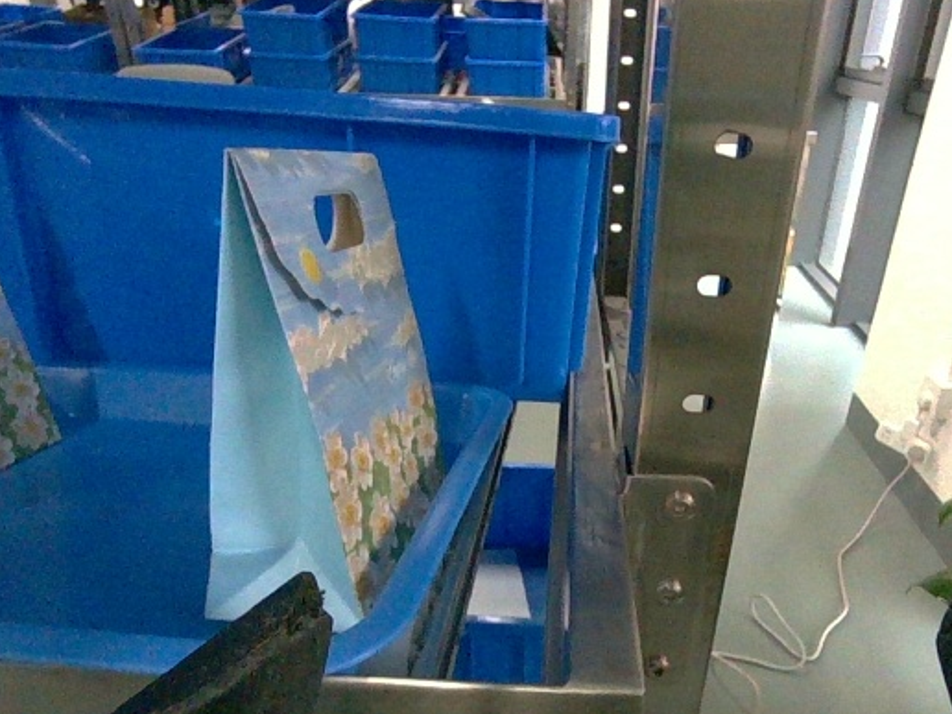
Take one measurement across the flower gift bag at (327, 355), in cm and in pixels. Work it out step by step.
Physical span ≈ 15.2 cm
Edges: (322, 587), (332, 153)
Span in the image = √((332 - 322)² + (587 - 153)²) = 434 px
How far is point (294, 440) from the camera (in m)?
0.232
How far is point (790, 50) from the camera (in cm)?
23.4
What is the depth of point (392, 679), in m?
0.203
